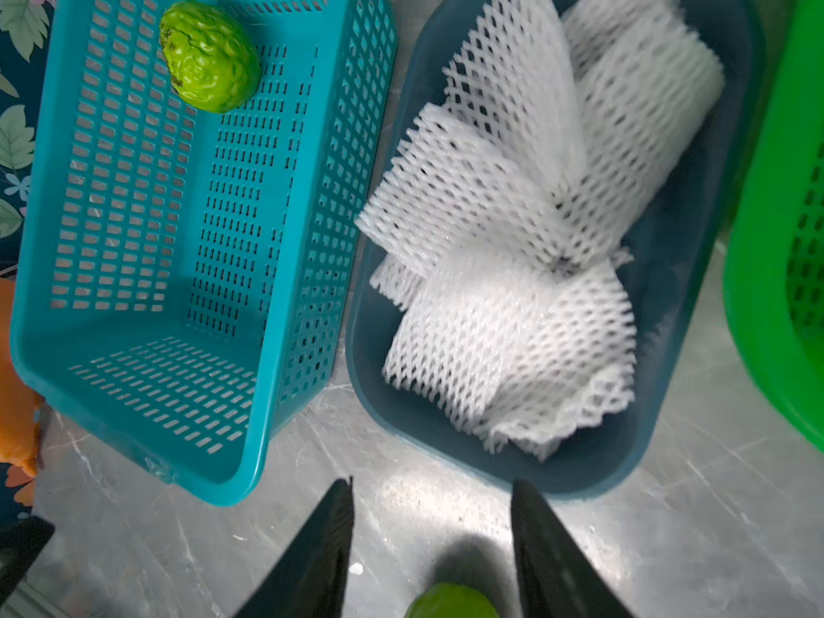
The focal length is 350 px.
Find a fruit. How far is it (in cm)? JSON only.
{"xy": [208, 48], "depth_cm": 27.3}
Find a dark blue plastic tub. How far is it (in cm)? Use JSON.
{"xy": [671, 288], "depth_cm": 16.2}
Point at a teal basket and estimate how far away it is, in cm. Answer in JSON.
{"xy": [191, 233], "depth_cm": 35.4}
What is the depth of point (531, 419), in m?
0.196
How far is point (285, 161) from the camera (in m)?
0.315
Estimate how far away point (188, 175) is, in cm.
34.5
